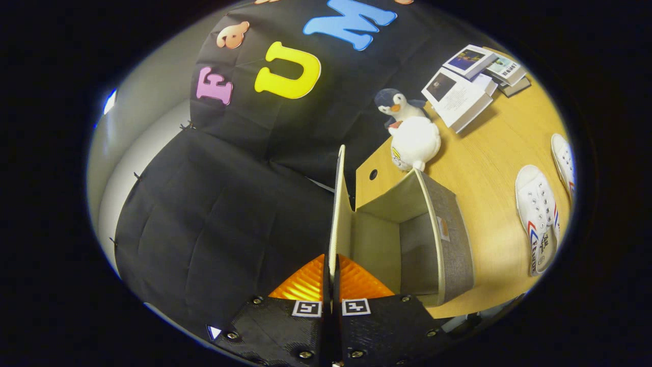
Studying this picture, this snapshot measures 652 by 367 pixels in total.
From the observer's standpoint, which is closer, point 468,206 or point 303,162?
point 468,206

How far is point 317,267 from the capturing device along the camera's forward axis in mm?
113

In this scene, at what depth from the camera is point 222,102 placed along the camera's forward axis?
68.3cm

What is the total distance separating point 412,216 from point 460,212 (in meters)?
0.13

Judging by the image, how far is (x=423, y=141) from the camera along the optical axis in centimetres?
38.1

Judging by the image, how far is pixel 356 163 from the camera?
989 millimetres

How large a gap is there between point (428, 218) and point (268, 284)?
2.452 feet

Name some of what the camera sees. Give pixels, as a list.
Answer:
- wooden counter [484, 163]
- storage box [448, 239]
- raised lid [338, 203]

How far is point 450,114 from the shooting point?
0.31 meters

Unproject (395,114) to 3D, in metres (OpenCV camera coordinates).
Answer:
(0.210, -0.280, 0.460)

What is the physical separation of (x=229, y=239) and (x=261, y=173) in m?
0.49

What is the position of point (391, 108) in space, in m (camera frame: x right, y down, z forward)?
(0.189, -0.289, 0.437)

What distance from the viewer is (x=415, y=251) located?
34.7 cm

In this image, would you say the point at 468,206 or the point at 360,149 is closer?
the point at 468,206

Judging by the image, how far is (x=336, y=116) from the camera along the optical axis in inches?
29.49

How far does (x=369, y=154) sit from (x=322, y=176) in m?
0.37

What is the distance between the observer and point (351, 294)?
0.08 m

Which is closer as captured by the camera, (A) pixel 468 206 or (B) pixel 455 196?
(A) pixel 468 206
